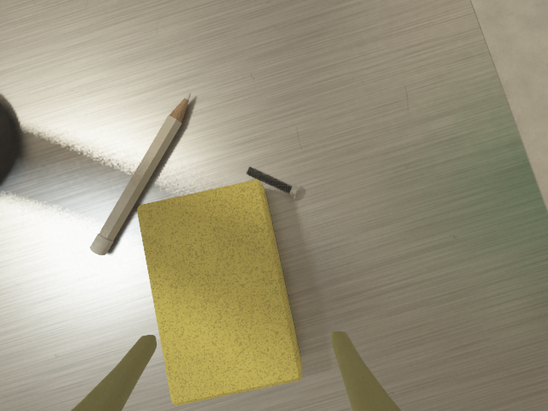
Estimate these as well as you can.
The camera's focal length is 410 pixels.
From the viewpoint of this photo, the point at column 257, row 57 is 26.9 cm away.
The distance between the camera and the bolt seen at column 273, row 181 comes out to 25.5 cm.
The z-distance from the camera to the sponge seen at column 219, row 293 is 22.1 cm.
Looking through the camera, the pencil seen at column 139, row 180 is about 25.5 cm away.
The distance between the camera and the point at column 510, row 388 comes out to 24.4 cm.
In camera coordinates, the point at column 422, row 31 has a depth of 26.6 cm.
